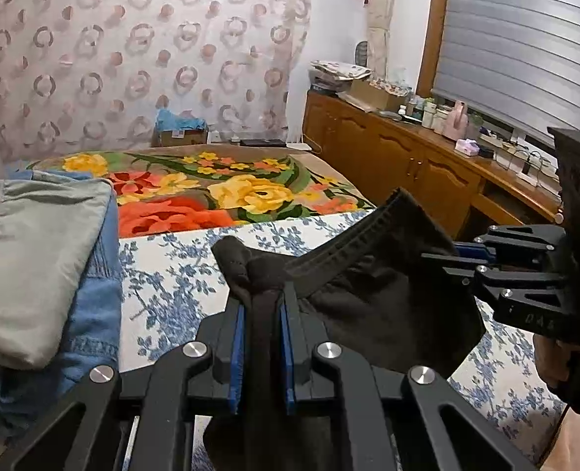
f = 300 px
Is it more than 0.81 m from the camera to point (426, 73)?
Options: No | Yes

Yes

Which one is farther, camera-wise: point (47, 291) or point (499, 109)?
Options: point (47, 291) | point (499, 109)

point (499, 109)

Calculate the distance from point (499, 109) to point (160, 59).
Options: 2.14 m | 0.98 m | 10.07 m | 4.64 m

2.14 m

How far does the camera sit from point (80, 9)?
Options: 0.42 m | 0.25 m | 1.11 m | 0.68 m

1.11 m

